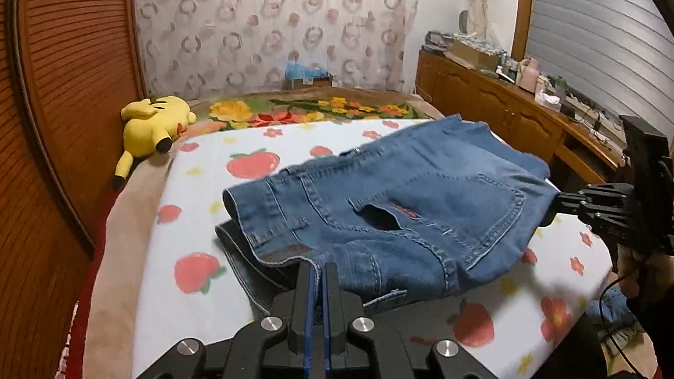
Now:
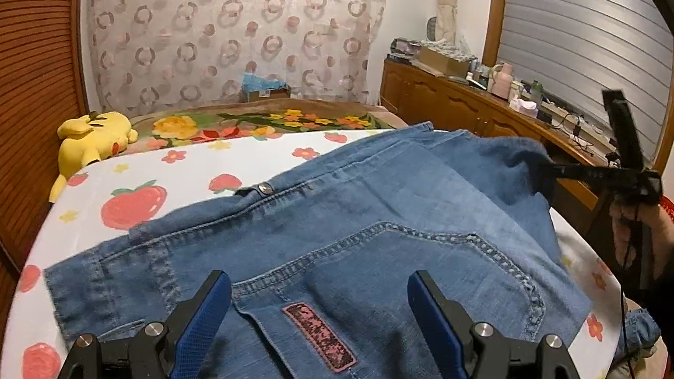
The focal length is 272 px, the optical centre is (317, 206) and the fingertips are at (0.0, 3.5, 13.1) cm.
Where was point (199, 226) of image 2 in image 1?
[327, 168]
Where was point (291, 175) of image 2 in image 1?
[371, 144]
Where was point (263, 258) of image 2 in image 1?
[363, 188]
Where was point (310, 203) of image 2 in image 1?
[385, 159]
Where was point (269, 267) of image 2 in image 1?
[368, 193]
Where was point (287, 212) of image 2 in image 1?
[373, 164]
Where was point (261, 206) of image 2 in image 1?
[358, 160]
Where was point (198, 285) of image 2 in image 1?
[333, 198]
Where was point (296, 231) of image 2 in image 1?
[379, 175]
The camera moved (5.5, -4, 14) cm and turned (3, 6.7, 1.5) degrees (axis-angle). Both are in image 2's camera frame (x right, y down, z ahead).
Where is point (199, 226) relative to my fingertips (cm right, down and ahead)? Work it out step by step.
Match in image 1: (327, 168)
Lens distortion: too large to triangulate
Depth by eye ≈ 17.4 cm
Right of the camera ≈ -8.1 cm
Down from the camera ≈ 1.3 cm
Offset = (right, down, depth) - fingertips = (-8.1, 1.3, 17.4) - (0.0, 3.5, 13.1) = (-8.1, -2.2, 4.3) cm
If I closed now, would that point be between the fingertips? no
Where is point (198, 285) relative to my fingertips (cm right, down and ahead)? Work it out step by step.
Match in image 1: (333, 198)
Lens distortion: too large to triangulate
Depth by eye ≈ 15.0 cm
Right of the camera ≈ -7.3 cm
Down from the camera ≈ 4.8 cm
Offset = (right, down, depth) - fingertips = (-7.3, 4.8, 15.0) - (0.0, 3.5, 13.1) = (-7.3, 1.3, 1.9) cm
If I closed now, would that point be between the fingertips? no
